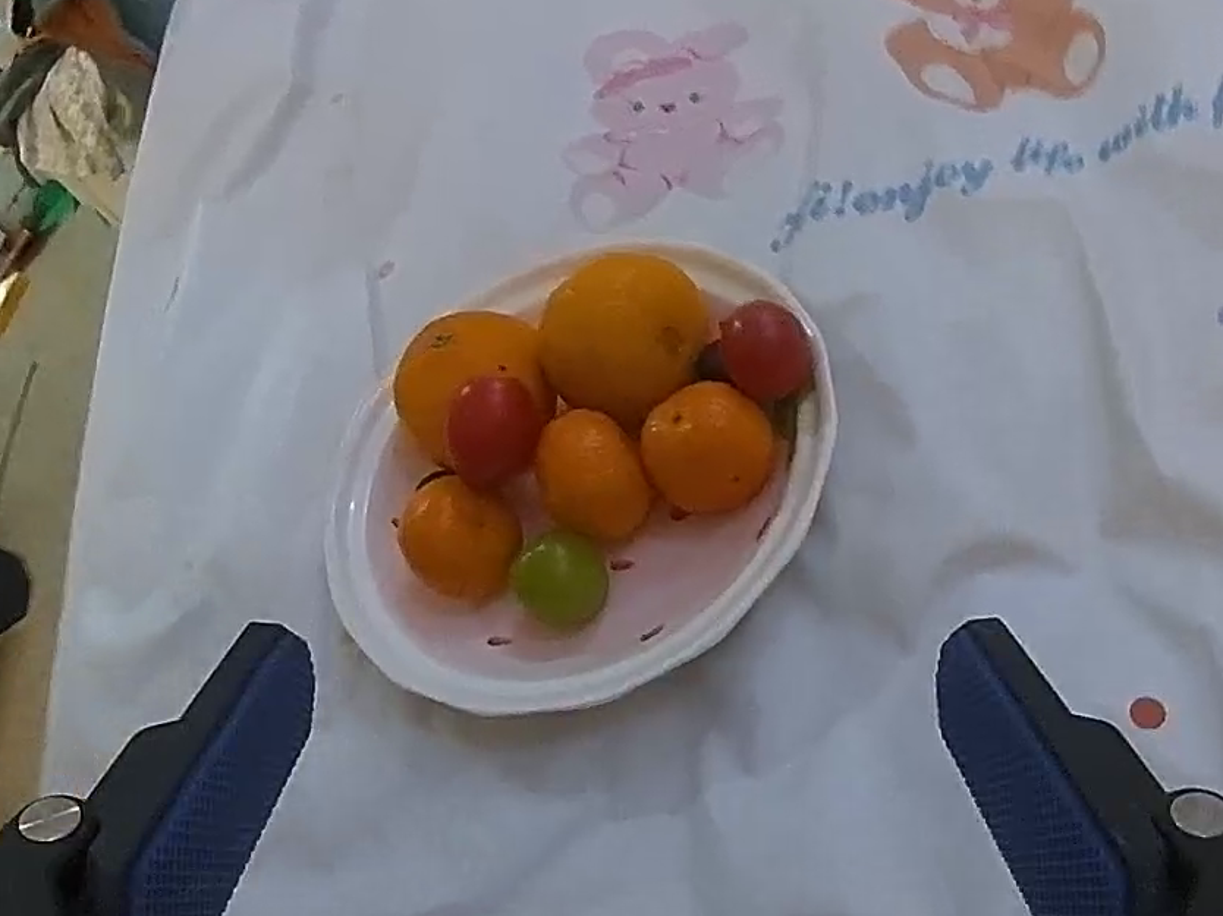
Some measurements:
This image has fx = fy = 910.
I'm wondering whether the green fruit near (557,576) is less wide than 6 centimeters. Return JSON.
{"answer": true}
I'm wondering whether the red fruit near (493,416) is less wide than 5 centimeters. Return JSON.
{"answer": true}
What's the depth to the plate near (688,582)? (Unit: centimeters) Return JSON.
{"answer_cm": 28.8}
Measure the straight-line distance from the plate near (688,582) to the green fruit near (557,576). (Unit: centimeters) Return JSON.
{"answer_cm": 4.2}
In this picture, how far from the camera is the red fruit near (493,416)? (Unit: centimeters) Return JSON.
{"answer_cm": 30.0}
